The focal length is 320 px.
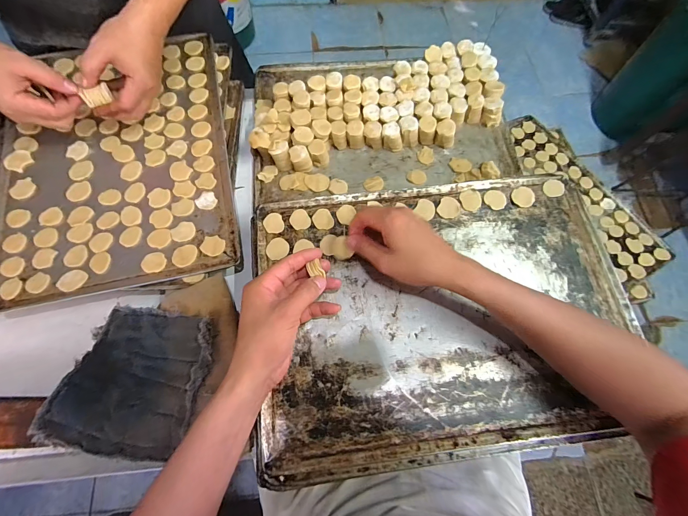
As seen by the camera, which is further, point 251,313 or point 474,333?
point 474,333

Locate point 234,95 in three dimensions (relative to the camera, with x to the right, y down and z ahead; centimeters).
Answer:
(-19.1, -28.4, 55.5)

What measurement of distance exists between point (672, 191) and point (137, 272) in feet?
7.299

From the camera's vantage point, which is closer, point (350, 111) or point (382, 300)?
point (382, 300)

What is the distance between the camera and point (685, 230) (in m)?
1.459

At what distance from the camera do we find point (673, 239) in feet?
4.799

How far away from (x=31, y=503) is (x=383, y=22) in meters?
2.630

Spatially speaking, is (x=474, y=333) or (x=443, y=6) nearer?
(x=474, y=333)

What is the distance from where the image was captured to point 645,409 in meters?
0.300

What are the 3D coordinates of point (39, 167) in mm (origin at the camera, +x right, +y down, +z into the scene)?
(-467, -139, 488)

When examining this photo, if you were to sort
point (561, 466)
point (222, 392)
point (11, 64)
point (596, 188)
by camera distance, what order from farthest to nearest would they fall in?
point (561, 466)
point (596, 188)
point (11, 64)
point (222, 392)

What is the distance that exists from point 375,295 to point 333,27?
2.070 m

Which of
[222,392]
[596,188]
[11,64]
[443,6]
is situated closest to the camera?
[222,392]

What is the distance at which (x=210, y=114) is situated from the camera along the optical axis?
52.3 cm

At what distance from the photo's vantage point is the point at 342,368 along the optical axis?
1.247 ft

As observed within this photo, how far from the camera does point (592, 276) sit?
42.4 centimetres

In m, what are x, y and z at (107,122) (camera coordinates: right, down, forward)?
(-0.388, -0.221, 0.520)

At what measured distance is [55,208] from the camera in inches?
18.29

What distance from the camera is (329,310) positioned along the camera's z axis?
36.2 centimetres

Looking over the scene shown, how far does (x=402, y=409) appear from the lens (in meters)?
0.363

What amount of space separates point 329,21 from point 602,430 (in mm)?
2269

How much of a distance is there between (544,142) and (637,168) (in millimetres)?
1159

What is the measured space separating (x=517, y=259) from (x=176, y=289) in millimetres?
470
